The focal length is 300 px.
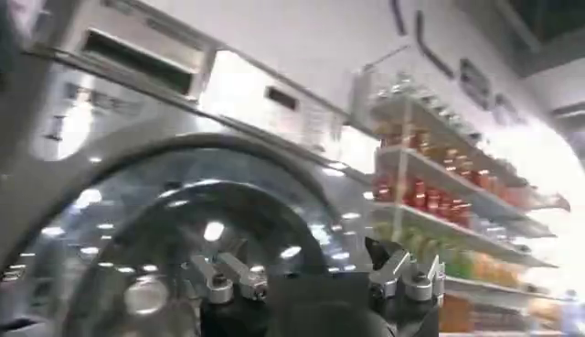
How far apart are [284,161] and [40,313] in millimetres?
400

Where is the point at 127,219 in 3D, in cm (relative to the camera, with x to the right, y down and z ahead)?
(-22.6, 6.3, 40.1)

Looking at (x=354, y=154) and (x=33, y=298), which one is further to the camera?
(x=354, y=154)

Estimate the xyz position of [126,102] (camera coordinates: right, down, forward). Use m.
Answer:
(-0.239, -0.100, 0.420)

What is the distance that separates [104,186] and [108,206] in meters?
0.028

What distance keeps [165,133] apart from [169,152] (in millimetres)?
29

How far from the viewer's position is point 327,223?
62.1 centimetres

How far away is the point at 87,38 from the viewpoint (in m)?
0.413

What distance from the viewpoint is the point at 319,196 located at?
61.2 cm

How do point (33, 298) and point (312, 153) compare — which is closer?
point (33, 298)

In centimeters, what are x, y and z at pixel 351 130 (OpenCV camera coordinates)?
(13.1, -9.7, 69.1)

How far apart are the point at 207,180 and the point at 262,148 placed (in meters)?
0.117

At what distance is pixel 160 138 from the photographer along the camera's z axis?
1.422ft

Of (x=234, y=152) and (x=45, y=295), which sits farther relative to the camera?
(x=234, y=152)

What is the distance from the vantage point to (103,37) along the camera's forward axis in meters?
0.420

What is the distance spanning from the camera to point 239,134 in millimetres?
519

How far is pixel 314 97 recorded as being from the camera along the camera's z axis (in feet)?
2.101

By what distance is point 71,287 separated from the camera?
1.162ft

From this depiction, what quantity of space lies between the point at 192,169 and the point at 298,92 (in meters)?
0.276

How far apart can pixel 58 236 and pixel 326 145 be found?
1.563 feet

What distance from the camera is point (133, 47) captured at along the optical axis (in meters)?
0.432
